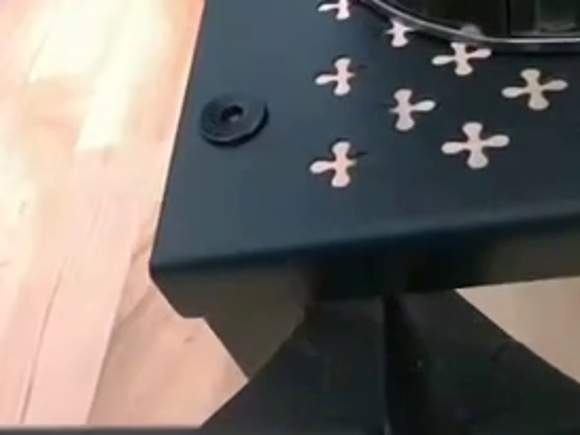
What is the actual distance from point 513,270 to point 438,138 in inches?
0.71

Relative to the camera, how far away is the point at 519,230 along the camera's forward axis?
0.075 metres

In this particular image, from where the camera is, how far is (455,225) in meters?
0.077

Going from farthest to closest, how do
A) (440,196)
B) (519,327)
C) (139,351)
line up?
(139,351), (519,327), (440,196)

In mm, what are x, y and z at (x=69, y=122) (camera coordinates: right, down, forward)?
(-105, -46, 329)

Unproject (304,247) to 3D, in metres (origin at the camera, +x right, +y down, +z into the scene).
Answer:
(0.002, 0.003, 0.081)

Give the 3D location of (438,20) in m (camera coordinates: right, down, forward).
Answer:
(0.020, -0.027, 0.092)

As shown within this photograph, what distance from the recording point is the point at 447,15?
9.0 centimetres

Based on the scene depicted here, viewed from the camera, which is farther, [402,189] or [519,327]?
[519,327]

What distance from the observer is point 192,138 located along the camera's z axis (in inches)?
3.76

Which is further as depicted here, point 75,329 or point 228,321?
point 75,329

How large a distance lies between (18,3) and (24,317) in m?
0.229

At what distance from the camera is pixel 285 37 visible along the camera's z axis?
10.3cm

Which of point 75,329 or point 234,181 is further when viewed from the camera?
point 75,329

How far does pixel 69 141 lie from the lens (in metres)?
0.320

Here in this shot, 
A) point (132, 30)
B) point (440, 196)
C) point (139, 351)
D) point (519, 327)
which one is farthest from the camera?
point (132, 30)

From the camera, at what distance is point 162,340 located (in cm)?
24.4

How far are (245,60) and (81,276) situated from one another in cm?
19.1

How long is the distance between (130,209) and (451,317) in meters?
0.221

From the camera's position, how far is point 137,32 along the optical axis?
35.7 centimetres

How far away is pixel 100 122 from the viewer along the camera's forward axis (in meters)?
0.322

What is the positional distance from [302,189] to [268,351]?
0.093 ft

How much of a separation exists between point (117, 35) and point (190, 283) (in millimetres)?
305
